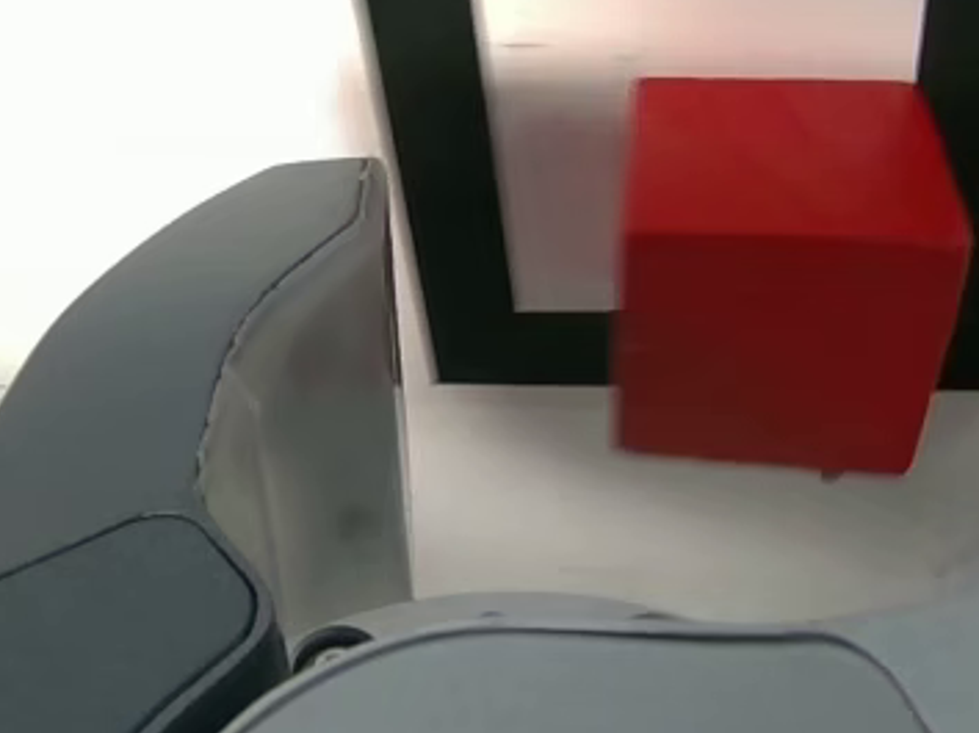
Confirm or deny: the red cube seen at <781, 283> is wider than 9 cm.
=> no
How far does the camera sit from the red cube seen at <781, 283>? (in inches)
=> 5.2 in
